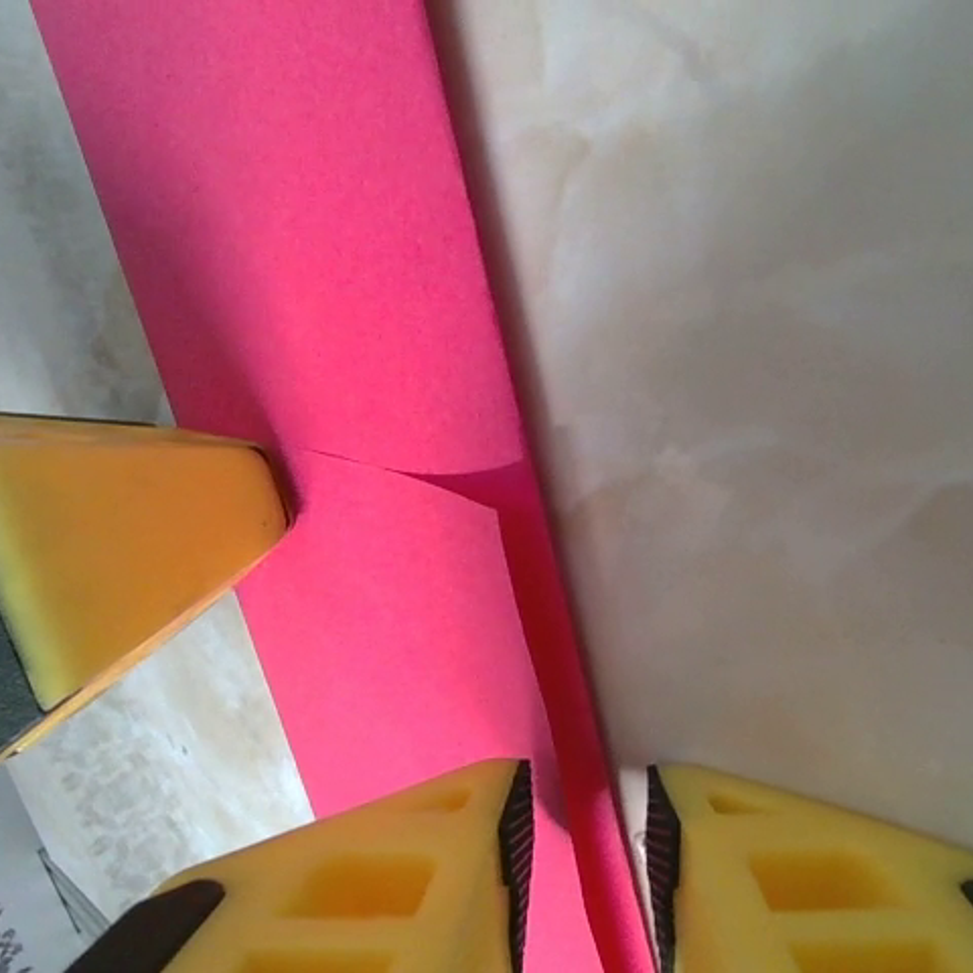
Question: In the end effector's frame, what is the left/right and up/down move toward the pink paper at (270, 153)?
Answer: left 4.0 centimetres / up 6.8 centimetres

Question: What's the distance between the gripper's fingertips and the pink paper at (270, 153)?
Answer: 8.8 centimetres

